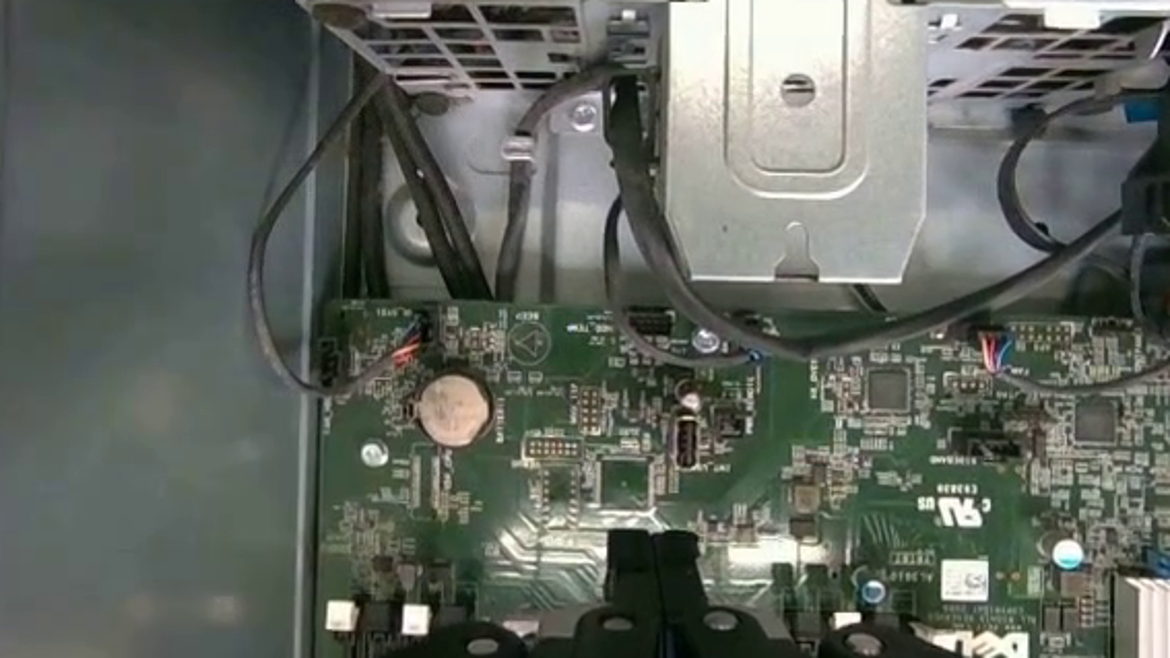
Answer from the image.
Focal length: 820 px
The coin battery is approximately 22 mm in width.
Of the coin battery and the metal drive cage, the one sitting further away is the coin battery.
